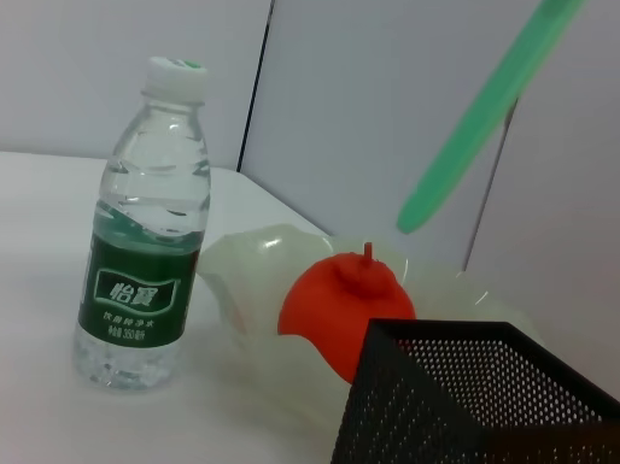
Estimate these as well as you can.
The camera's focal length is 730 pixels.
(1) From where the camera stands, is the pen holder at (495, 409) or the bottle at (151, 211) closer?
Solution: The pen holder.
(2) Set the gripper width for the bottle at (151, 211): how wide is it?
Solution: 2.3 in.
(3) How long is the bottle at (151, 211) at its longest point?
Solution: 7.1 in.
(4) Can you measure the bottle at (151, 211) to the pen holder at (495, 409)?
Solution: 7.3 in.
